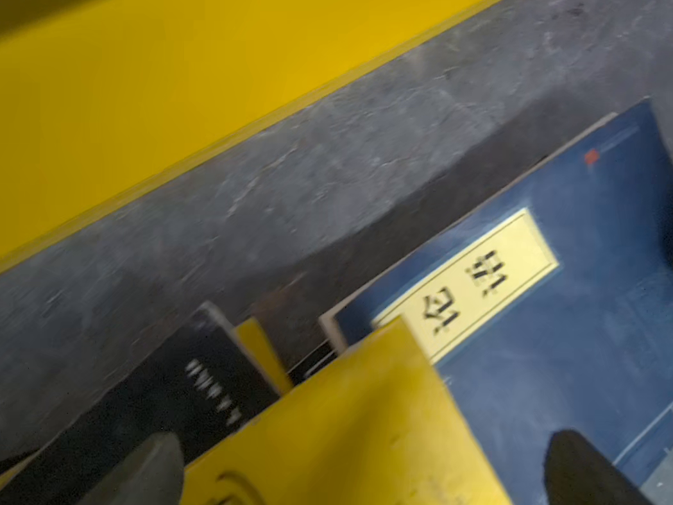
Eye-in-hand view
Q1. What distance is the spot at pixel 188,231 from the camera at? Report lengths in cm.
A1. 22.8cm

Q2. What distance is the spot at pixel 17,242 from the camera at? Report lengths in cm.
A2. 21.1cm

Q3. What distance is the spot at pixel 599,0 from the camera at? Report lengths in cm.
A3. 28.1cm

Q4. What distance is the spot at pixel 353,42 from the camera at? Report lengths in cm.
A4. 24.6cm

Q5. What distance is the spot at pixel 253,20 from the camera at? Report lengths in cm.
A5. 24.3cm

Q6. What distance is the spot at pixel 501,327 from the camera at? Report lengths in cm.
A6. 20.0cm

